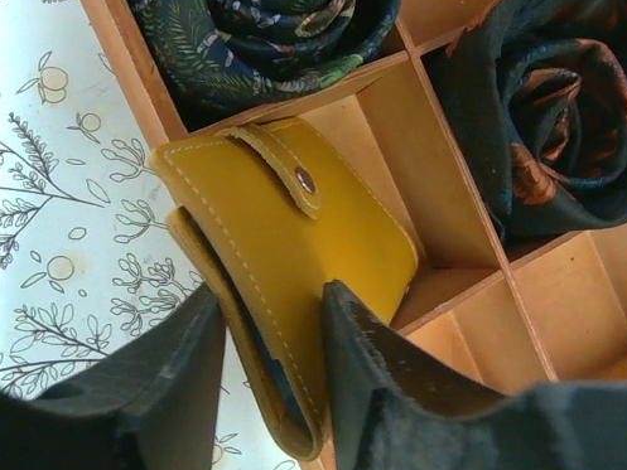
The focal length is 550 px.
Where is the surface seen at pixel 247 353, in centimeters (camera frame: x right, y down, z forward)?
(-1.5, 2.8, 12.7)

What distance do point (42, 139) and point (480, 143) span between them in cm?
15.3

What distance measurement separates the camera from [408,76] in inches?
7.57

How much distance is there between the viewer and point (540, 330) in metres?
0.255

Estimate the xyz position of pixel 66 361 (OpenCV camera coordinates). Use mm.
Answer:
(-89, 45, 191)

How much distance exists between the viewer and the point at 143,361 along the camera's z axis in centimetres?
8.7

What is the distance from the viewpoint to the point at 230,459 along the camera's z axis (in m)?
0.209

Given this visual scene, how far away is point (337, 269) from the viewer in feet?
0.507

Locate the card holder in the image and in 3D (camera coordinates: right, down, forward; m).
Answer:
(293, 232), at (-0.006, -0.001, 0.147)

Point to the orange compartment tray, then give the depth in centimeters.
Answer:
(493, 281), 19.5 centimeters

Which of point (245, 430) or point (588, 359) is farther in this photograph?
point (588, 359)

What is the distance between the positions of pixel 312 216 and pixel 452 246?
0.263 ft

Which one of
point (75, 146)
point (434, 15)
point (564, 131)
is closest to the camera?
point (75, 146)

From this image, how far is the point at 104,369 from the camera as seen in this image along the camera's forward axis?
0.270 ft

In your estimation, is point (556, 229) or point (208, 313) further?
point (556, 229)

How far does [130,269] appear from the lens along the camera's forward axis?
200mm

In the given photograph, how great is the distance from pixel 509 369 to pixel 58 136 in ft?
0.637

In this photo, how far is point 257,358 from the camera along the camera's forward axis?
0.416 ft

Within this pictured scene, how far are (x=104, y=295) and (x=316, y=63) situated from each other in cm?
11.2
